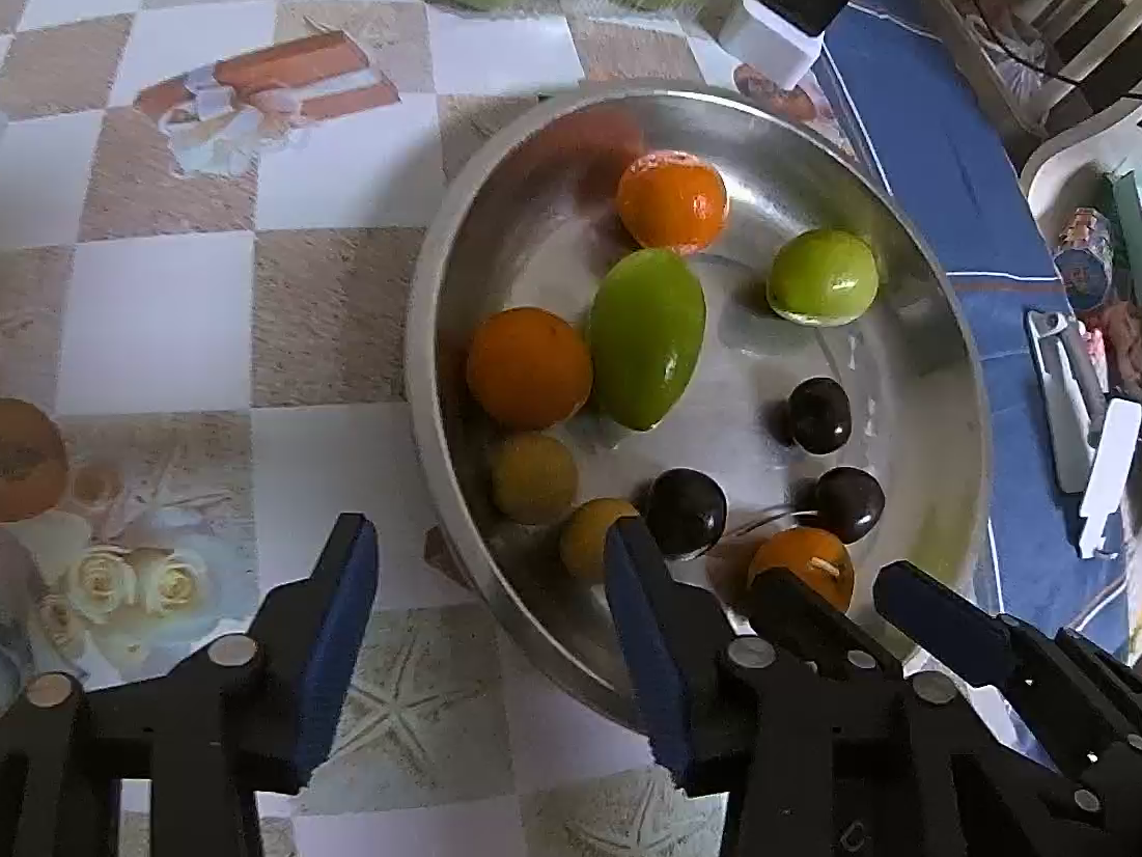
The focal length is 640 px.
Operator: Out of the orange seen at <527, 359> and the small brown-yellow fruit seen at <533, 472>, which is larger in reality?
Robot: the orange
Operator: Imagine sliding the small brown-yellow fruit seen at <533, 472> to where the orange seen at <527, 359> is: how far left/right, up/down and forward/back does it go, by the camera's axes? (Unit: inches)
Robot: left by 0.1 inches / up by 1.2 inches / forward by 0.1 inches
